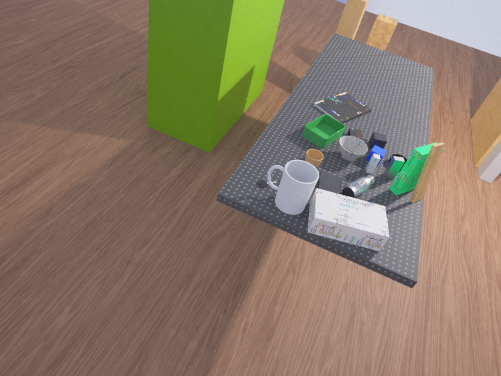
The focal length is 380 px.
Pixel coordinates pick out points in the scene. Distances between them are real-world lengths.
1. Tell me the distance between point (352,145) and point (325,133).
11.4 cm
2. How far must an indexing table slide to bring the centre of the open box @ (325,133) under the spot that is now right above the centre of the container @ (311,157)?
17.2 cm
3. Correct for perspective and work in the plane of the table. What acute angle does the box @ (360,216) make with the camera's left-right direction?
10°
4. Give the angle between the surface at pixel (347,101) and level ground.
0°
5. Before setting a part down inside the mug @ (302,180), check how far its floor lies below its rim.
11.8 cm
